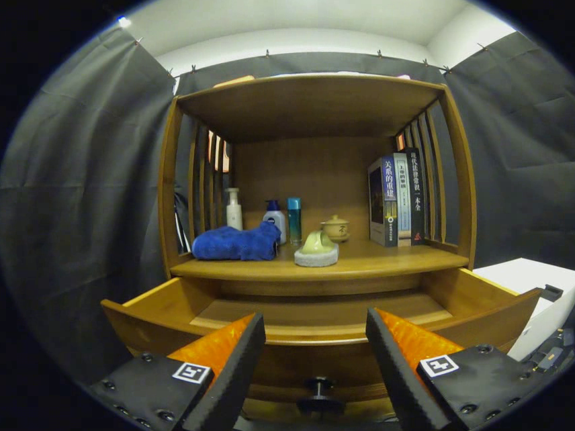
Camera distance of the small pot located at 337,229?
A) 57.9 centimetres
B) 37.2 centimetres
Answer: A)
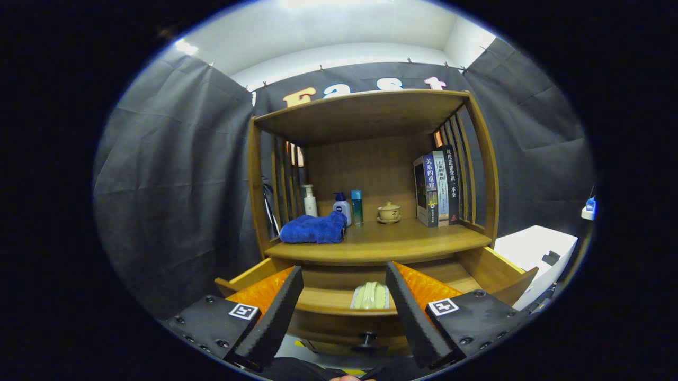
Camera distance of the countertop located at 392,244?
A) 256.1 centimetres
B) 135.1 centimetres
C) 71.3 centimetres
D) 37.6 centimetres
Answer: D)
